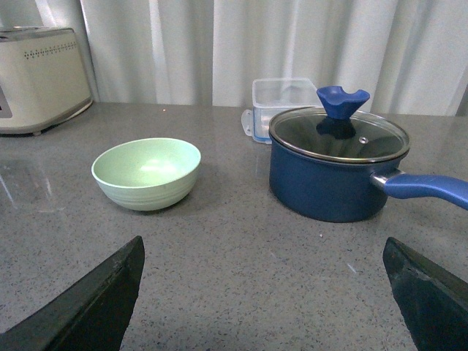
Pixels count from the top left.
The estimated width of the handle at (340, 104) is 0.05 meters.
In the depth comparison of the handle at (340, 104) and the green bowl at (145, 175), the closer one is the handle.
